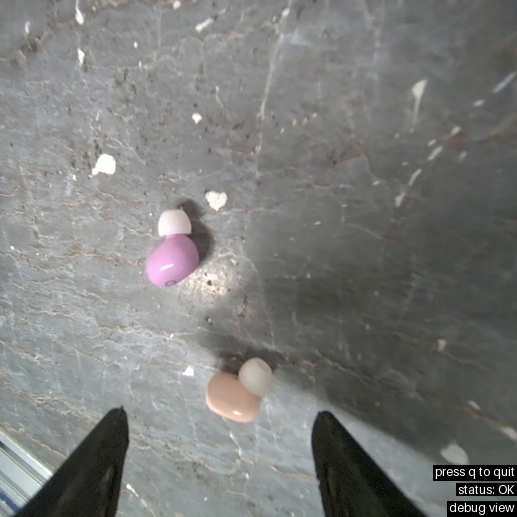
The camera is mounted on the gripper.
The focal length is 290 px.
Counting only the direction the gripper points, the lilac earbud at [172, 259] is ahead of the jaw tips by 1 inch.
